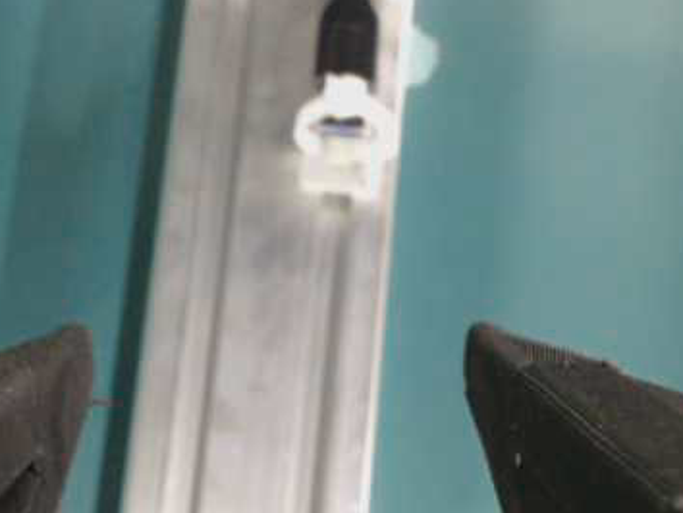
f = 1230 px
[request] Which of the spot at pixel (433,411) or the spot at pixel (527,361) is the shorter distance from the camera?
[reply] spot at pixel (527,361)
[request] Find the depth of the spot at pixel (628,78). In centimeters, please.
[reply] 36.1
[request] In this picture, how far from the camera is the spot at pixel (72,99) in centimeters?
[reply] 34.6
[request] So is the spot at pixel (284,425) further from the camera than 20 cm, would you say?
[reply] yes
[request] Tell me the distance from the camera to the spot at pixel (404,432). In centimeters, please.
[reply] 33.1
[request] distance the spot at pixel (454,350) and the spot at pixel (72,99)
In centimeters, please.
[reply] 12.8
